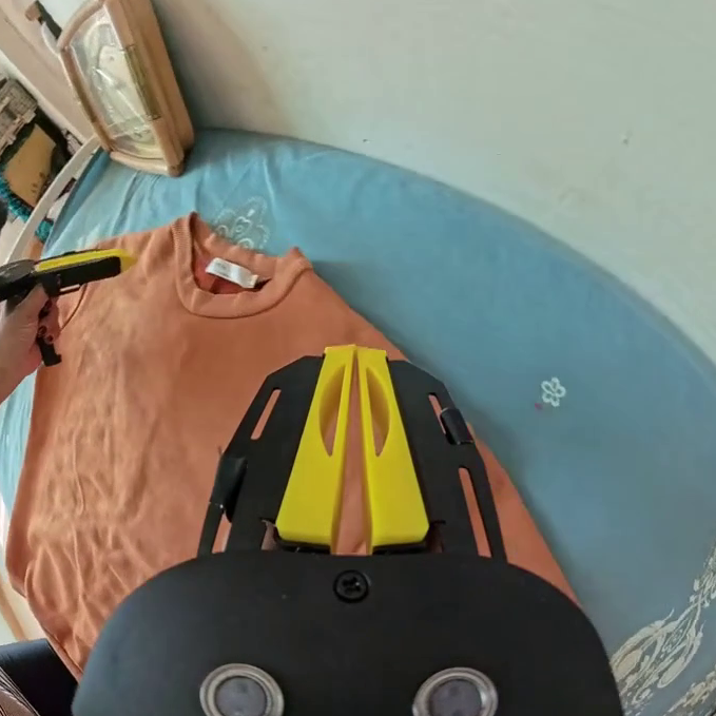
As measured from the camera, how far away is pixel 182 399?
0.985 ft

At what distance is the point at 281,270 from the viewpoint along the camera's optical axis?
0.30 meters

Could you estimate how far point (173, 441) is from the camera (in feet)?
0.95

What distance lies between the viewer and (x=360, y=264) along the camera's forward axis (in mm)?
306

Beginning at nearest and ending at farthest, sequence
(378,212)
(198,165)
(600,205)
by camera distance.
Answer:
(600,205), (378,212), (198,165)

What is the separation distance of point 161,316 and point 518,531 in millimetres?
467

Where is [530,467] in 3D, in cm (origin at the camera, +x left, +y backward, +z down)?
(-15.8, -23.3, 10.0)

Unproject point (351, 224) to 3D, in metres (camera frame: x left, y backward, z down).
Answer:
(0.007, -0.321, -0.154)

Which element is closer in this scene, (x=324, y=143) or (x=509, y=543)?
(x=509, y=543)

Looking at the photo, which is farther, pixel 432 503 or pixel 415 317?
pixel 415 317

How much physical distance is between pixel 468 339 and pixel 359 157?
28.4cm

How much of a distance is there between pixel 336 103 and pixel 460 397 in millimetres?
371

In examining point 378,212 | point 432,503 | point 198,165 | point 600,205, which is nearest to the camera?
point 432,503

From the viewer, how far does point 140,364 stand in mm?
325

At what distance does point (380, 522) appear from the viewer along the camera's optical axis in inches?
2.43

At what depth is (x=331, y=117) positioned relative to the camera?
12.39 inches

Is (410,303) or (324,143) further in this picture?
(324,143)

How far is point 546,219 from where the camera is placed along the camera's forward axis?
275 millimetres

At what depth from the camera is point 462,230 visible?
0.30 metres

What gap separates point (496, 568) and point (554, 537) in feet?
0.87

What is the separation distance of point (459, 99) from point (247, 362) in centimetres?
33.9

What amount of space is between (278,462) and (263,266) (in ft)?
0.97

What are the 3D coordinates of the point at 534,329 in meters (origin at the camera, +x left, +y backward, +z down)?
(-0.174, -0.262, -0.028)
